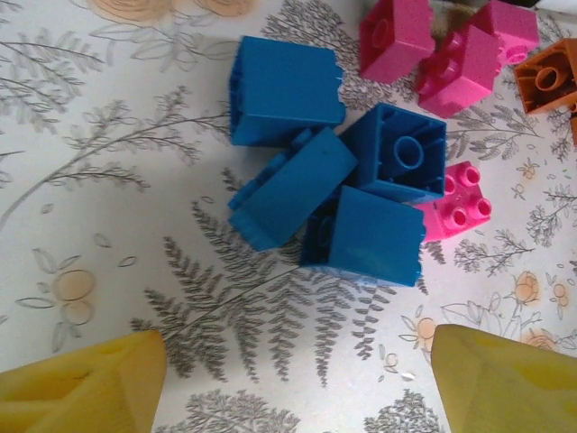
Query: how far forward along the tool axis is the blue brick @ (275, 203) relative to the finger tips
Result: approx. 1.7 inches
Query: Horizontal and vertical move so the jaws point at the blue lego @ (283, 85)?
Result: 0.2 inches to the left, 2.3 inches up
Query: how much up/down does the arm need to go, in the gripper's frame, to face the blue brick @ (275, 203) straight on
Result: 0.9 inches up
